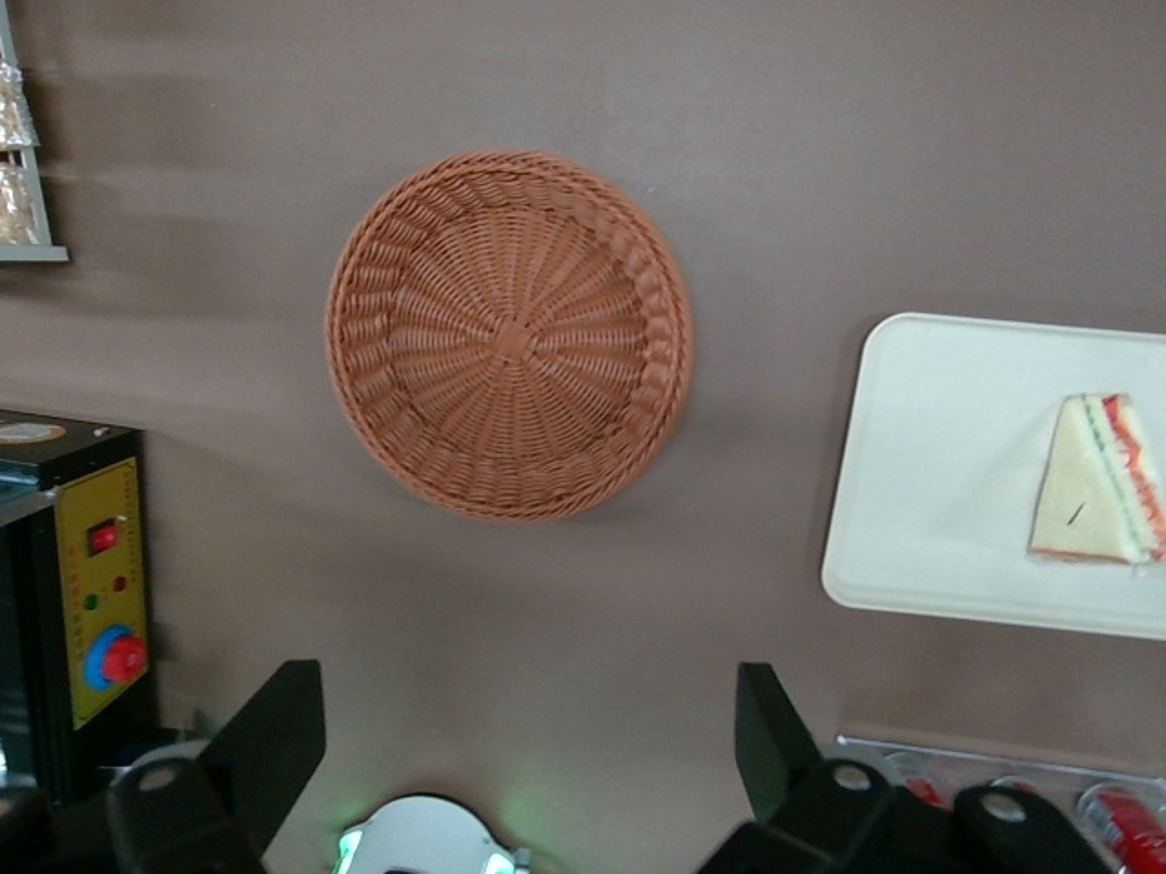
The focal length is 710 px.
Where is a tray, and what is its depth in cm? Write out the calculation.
Position in the image: (948, 474)
Opposite edges: (992, 619), (1018, 323)
Apparent size = sqrt((1018 - 992)**2 + (619 - 323)**2) = 297 px
Real size ~ 26.6 cm
Depth = focal length * real size / apparent size = 710 * 26.6 / 297 = 63.6 cm
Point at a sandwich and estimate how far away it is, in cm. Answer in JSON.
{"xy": [1097, 508], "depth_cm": 60.5}
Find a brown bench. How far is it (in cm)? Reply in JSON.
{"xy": [820, 164], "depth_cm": 55.5}
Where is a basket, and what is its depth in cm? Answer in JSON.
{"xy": [507, 332], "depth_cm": 59.4}
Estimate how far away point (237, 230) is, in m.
0.604
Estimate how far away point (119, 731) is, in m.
0.685
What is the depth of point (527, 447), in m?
0.619
